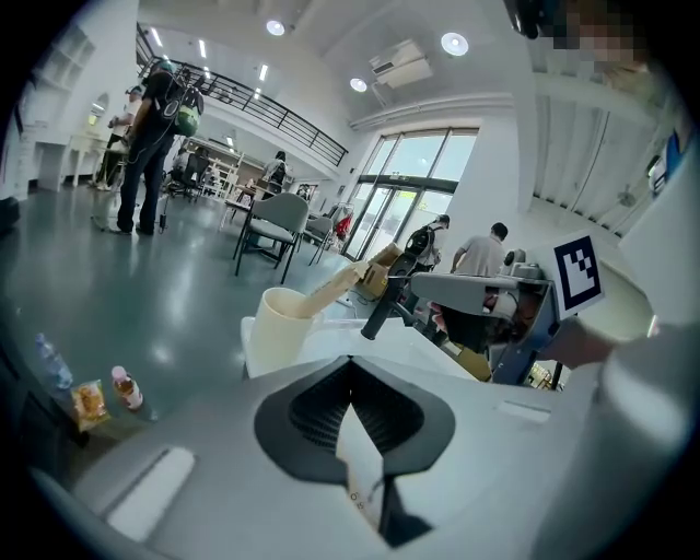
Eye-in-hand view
What is the depth value of the point at 405,266? Round it.
2.1 m
what is distance of the point at 443,161 to the camera
Round it.
3.2 m
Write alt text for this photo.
Wide fisheye view past a gripper into a bright hall with people, chairs and tall glass doors.
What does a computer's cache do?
It keeps frequently used data close at hand so it can be reached faster.
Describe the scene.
A fisheye view shows a bright, high-ceilinged indoor space with a shiny grey-green floor, chairs, tables and an upper level with a railing. Several people are standing around, some wearing backpacks. In the foreground are a black and grey gripper, a cream-coloured container and a black-and-white square marker.
Determine whether the point at 475,369 or the point at 419,170 is closer to the camera.
The point at 475,369
what is distance of the cup at 278,327 to the camera
Round it.
0.2 m
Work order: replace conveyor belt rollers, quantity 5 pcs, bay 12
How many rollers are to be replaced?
5 pcs
